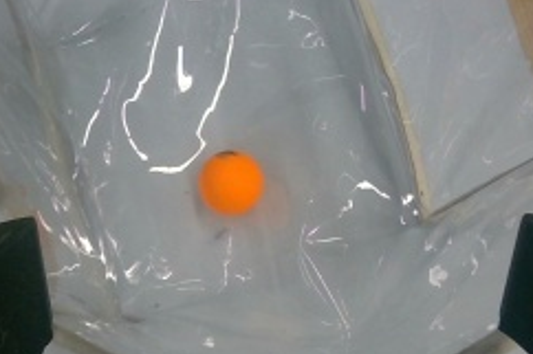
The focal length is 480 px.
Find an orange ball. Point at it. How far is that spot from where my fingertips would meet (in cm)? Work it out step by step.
Where the fingertips would meet: pixel (279, 271), depth: about 11.2 cm
Orange ball: pixel (230, 183), depth: about 29.7 cm
Forward = object depth - fingertip depth = 29.7 - 11.2 = 18.5 cm
Right of the fingertips: about -1.6 cm
Down from the fingertips: about -4.4 cm
Straight-line distance = sqrt(forward^2 + right^2 + down^2) = sqrt(18.5^2 + (-1.6)^2 + (-4.4)^2) = 19.1 cm
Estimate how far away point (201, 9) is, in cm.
33.9
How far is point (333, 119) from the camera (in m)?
0.33
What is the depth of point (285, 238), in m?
0.32
